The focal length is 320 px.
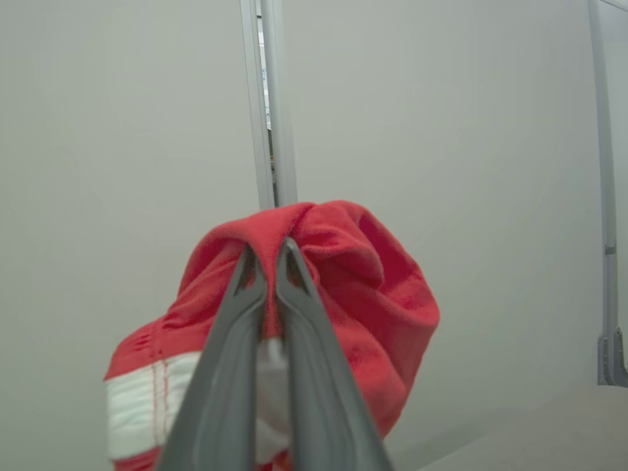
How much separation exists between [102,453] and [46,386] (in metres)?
0.137

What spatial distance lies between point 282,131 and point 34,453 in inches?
24.34

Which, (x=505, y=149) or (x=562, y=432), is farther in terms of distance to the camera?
(x=505, y=149)

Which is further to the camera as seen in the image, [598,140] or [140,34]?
[598,140]

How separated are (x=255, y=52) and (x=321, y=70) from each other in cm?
11.9

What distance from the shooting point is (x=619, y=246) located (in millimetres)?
944

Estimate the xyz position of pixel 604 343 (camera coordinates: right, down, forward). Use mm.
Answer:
(828, 308, 970)

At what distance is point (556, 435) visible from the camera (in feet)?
1.461

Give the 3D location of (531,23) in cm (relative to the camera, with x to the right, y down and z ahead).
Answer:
(49.2, -48.1, 73.5)

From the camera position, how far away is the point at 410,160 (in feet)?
2.139

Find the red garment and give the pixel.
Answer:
[384,295]

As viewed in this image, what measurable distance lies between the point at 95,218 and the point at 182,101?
223 millimetres

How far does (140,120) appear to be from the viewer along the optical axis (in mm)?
452

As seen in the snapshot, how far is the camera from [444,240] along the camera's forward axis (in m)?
0.706

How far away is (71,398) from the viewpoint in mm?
426

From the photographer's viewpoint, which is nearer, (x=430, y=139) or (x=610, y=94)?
(x=430, y=139)

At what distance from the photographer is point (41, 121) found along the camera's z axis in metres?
0.390

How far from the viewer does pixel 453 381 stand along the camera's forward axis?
0.750 meters
